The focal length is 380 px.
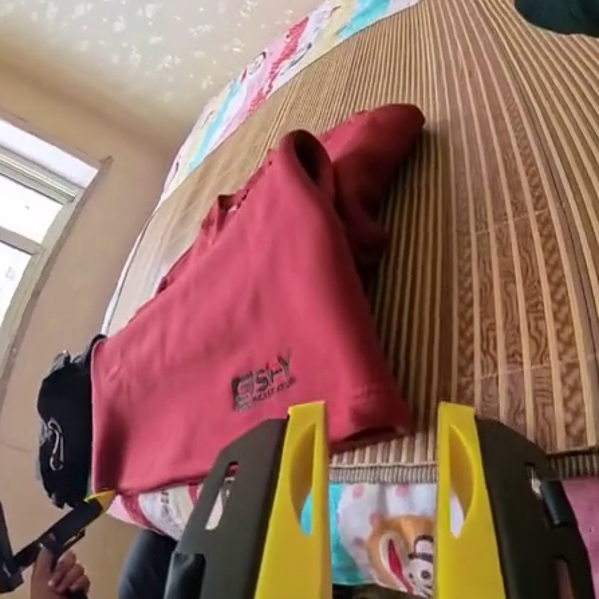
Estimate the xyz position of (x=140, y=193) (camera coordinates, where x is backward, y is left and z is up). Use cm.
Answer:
(-177.6, 76.4, 53.4)

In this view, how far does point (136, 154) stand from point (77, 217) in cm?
44.2

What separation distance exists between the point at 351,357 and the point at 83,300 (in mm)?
1612

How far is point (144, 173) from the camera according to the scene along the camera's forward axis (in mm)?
1813

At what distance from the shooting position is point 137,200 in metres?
1.76

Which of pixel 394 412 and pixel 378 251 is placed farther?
pixel 378 251

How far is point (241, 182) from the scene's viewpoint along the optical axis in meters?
0.61

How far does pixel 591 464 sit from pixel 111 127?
2.18 meters

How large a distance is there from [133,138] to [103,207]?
41.6cm

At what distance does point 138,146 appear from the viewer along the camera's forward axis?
1.82 metres

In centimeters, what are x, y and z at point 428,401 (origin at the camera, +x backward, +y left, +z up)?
(-17.6, -6.4, -4.9)

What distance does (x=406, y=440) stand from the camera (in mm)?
172

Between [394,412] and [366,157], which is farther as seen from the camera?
[366,157]

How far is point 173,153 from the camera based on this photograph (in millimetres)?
1913

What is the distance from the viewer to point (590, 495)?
0.323 feet

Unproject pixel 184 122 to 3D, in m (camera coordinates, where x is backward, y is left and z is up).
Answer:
(-1.752, 0.563, 0.861)

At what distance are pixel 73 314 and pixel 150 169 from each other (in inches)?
31.36

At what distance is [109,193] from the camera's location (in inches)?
66.44

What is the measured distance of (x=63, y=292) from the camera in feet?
4.78

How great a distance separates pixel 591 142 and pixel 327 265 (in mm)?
177
